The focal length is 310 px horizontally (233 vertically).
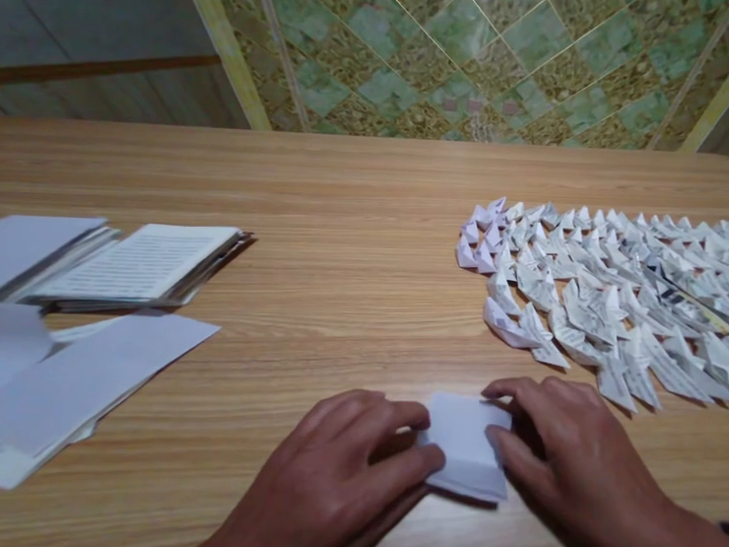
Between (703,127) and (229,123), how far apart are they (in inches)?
124.52

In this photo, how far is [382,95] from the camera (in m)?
1.863

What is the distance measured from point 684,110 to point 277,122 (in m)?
2.743

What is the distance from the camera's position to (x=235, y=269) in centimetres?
45.8

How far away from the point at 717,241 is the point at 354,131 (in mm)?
2196

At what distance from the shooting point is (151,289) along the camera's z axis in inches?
15.36

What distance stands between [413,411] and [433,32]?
2.267 m

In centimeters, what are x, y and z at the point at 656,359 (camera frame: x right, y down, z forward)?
(26.7, 11.4, 23.5)

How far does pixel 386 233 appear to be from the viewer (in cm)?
47.2

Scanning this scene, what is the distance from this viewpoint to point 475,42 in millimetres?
1428

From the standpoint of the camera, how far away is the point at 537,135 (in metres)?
1.759

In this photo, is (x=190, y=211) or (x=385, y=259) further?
(x=190, y=211)

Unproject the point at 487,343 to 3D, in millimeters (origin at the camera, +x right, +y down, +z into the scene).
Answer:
(122, 95, 305)

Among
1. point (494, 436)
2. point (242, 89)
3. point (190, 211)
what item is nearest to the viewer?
point (494, 436)

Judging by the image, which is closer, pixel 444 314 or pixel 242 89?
pixel 444 314

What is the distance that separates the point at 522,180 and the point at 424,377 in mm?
578

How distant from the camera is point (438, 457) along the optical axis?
0.671ft

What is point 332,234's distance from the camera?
1.604 ft

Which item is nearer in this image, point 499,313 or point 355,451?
point 355,451

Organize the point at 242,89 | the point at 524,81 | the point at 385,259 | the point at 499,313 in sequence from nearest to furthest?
the point at 499,313
the point at 385,259
the point at 524,81
the point at 242,89

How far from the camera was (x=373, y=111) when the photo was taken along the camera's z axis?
1981mm

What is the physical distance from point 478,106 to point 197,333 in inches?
84.81

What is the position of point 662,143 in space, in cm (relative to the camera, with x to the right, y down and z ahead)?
(205.3, -121.4, 155.4)
